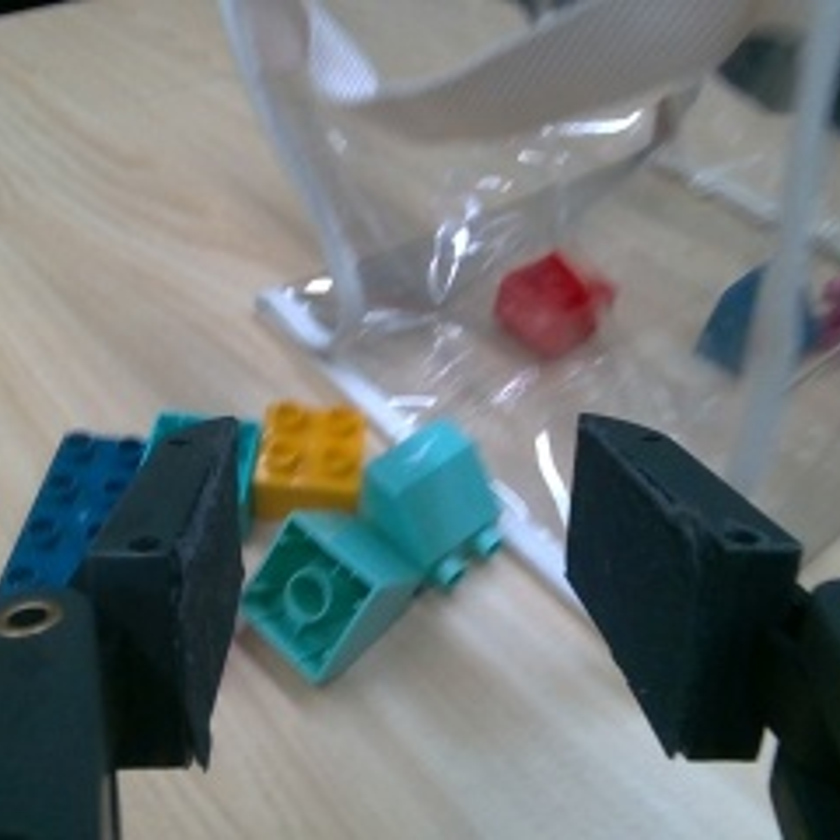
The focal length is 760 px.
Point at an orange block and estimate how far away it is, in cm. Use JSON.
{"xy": [316, 460], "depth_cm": 22.6}
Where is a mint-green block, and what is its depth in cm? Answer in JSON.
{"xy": [365, 558], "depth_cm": 19.8}
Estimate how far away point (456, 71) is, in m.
0.171
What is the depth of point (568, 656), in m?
0.211
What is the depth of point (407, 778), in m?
0.186
